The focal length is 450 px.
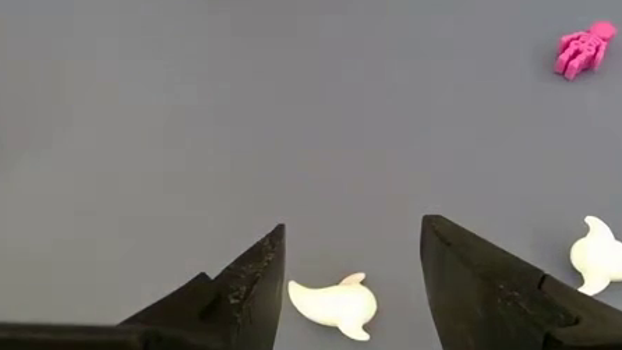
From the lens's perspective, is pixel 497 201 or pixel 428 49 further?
pixel 428 49

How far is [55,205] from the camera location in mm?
190

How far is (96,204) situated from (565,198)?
190 millimetres

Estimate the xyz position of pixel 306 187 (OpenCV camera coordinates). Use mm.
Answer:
(-2, 5, 187)

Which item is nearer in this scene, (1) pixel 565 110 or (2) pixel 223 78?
(1) pixel 565 110

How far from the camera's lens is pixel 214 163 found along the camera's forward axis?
0.645 ft

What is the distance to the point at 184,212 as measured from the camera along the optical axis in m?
0.18

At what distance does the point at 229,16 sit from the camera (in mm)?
250

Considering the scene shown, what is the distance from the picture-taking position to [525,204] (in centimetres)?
17.8

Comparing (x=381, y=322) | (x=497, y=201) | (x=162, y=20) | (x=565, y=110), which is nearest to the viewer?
(x=381, y=322)

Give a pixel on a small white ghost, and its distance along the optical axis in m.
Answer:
[336,303], 0.151 m

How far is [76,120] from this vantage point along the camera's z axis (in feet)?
0.70

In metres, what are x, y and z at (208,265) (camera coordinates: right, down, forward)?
(-0.039, 0.034, 0.171)

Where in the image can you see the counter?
(200, 99)

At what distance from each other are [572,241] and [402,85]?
3.82 inches

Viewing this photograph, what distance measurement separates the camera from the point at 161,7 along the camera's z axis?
0.26m

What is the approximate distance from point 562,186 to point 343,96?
0.10 meters

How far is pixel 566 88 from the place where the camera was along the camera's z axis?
0.21m

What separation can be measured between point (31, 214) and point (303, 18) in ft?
0.54
